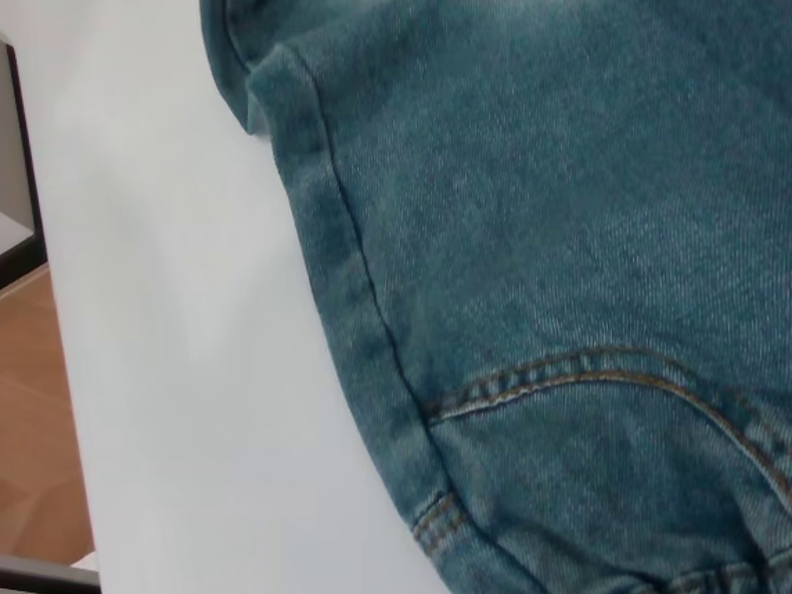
(1) Please work out how wide the pocket is.
Solution: That'd be about 3.2 inches.
